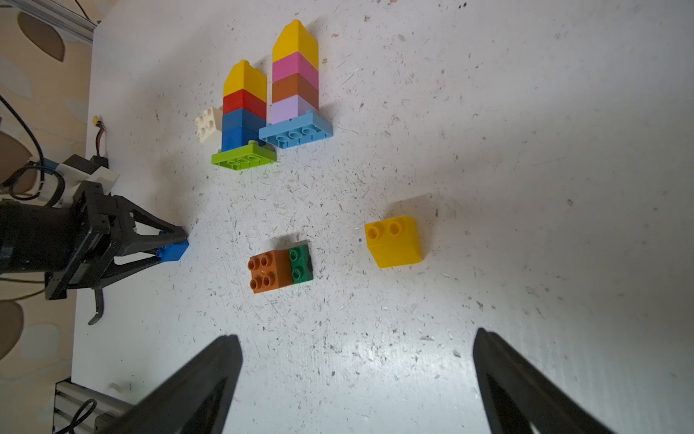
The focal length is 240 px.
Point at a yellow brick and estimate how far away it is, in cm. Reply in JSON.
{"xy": [391, 234], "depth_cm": 16.8}
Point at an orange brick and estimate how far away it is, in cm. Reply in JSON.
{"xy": [268, 266], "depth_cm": 21.5}
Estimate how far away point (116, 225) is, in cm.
25.4
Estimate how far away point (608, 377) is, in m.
0.136
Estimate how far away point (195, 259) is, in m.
0.314
